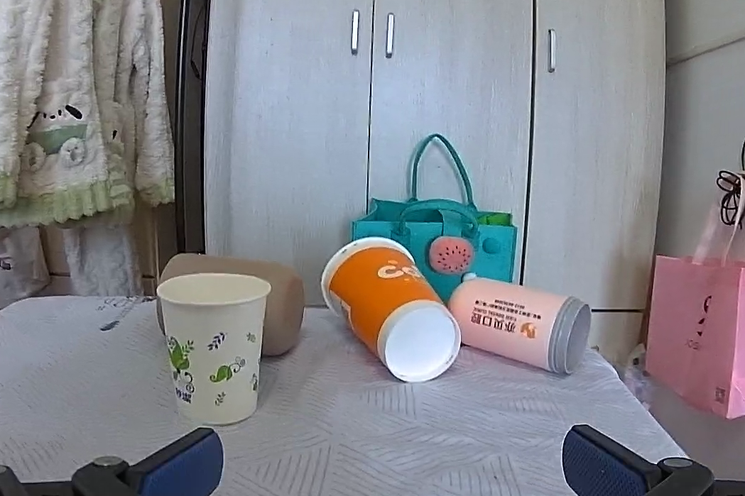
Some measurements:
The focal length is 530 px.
Query: Would it be correct to say the orange cup at <374, 283> sits farther from the lens than the leaf-printed paper cup at <212, 312>?
Result: Yes.
Query: An arm moving in from the image's left side grabs the first object it reaches horizontally. Which is it, the leaf-printed paper cup at <212, 312> or the orange cup at <374, 283>?
Result: The leaf-printed paper cup.
Query: To bring the leaf-printed paper cup at <212, 312> into the middle of the view after focusing on the orange cup at <374, 283>, should I tell the operator to pan right or left?
Result: Left.
